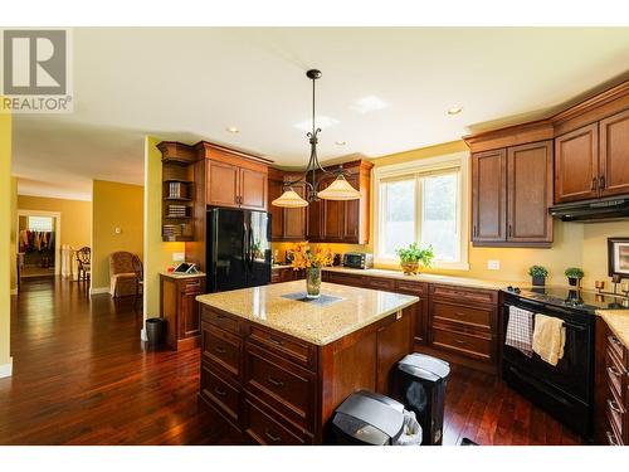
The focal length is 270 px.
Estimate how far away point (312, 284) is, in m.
2.24
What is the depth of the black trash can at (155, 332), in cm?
342.0
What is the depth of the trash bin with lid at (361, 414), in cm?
134.9
